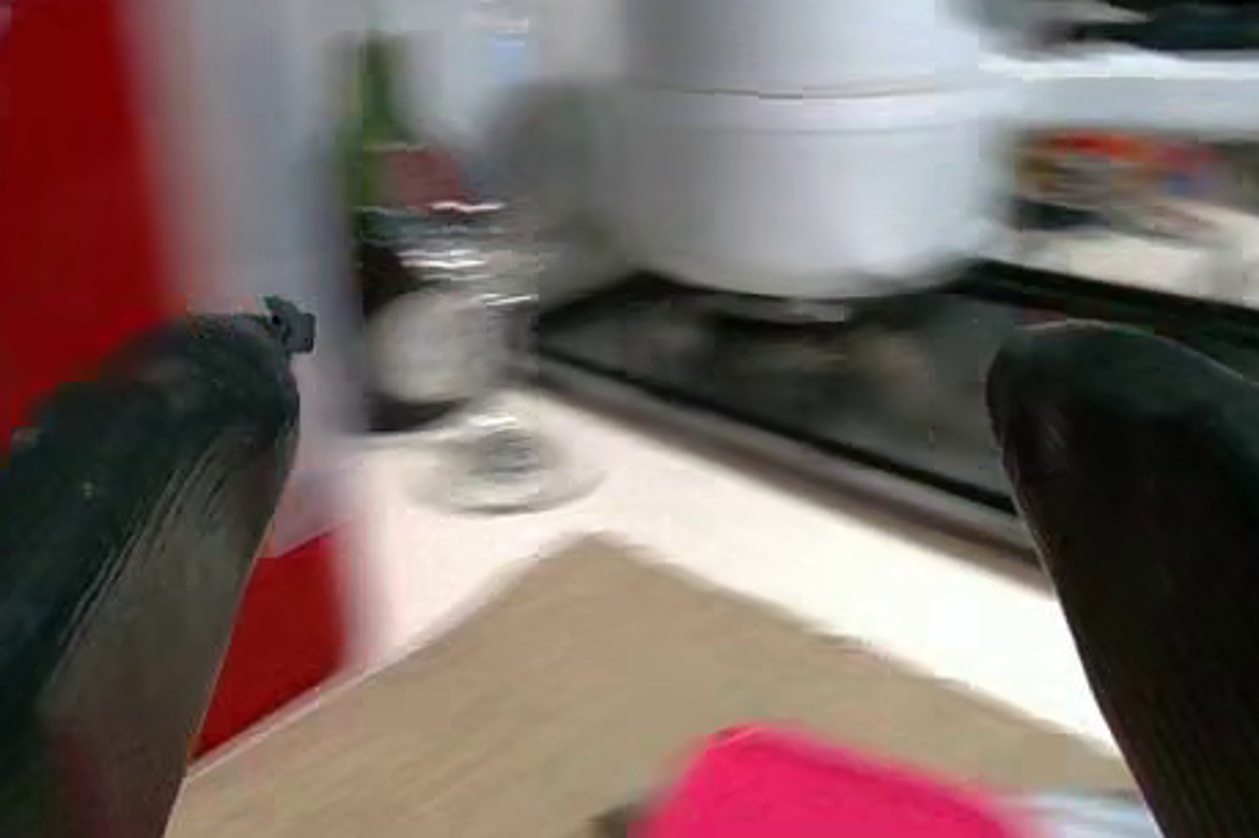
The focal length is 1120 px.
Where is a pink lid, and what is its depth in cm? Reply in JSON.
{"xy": [779, 820], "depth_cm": 18.9}
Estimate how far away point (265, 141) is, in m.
0.28
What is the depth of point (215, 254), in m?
0.27
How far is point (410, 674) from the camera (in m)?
0.33
